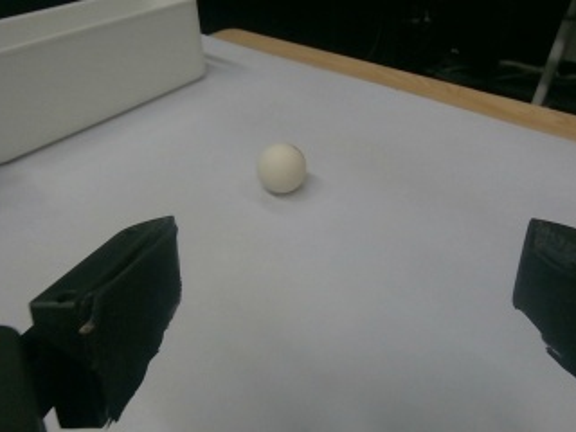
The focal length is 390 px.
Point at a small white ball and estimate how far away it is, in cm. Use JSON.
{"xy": [281, 168], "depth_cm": 29.9}
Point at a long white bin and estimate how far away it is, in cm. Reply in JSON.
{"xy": [62, 72], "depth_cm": 36.3}
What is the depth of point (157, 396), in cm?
20.8
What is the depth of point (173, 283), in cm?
8.5
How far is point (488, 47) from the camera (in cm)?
180.0
